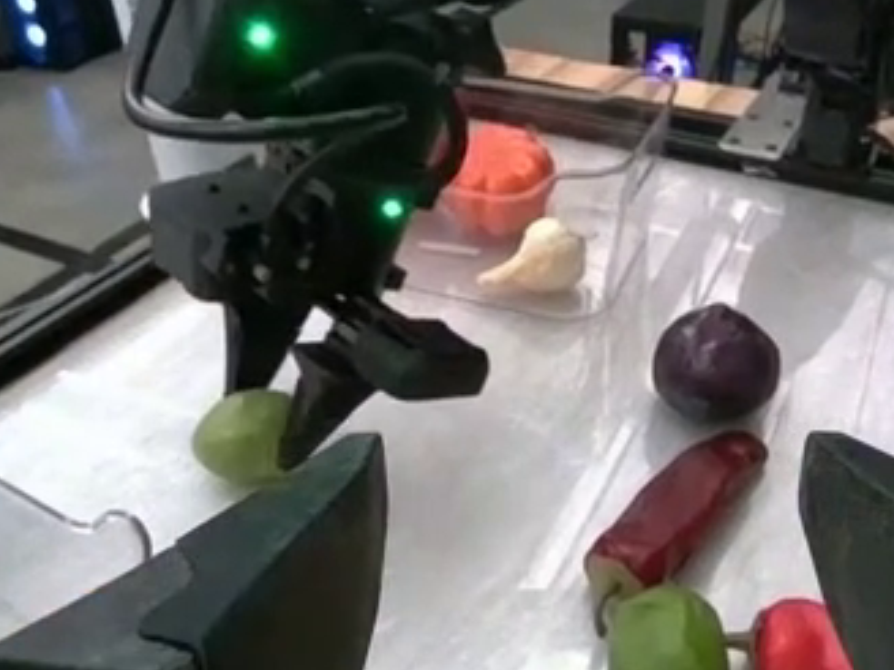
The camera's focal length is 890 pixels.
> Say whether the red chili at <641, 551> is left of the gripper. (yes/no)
No.
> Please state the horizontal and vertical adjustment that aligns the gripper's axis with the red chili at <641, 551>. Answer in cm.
Right by 4.2 cm, down by 15.6 cm.
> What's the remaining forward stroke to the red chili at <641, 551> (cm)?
Approximately 21.3 cm.
